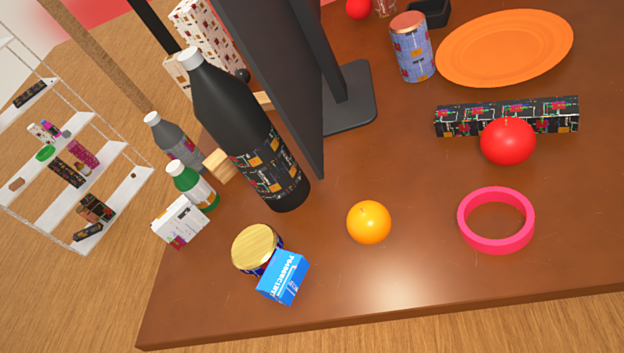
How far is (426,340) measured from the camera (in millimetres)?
1261

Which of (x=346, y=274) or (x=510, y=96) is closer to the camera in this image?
(x=346, y=274)

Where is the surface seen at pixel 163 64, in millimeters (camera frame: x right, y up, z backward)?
(-730, 552, -1937)

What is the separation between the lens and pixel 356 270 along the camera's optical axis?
0.57 meters

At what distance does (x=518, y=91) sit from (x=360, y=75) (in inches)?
12.47

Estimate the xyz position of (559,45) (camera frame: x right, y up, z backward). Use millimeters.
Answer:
(425, 225, -676)

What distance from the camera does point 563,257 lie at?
47.5 cm

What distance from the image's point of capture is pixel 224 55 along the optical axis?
103.2 centimetres

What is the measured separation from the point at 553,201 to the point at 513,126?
0.11m

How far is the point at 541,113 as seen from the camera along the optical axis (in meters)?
0.57

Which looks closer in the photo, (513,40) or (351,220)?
(351,220)

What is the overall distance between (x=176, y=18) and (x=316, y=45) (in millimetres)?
433

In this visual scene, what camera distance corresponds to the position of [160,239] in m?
2.09

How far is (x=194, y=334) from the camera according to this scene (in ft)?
2.01

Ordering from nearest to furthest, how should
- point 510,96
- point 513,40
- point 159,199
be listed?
point 510,96
point 513,40
point 159,199

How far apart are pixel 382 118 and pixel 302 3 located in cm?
25.3

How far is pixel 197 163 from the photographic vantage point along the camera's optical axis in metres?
0.85
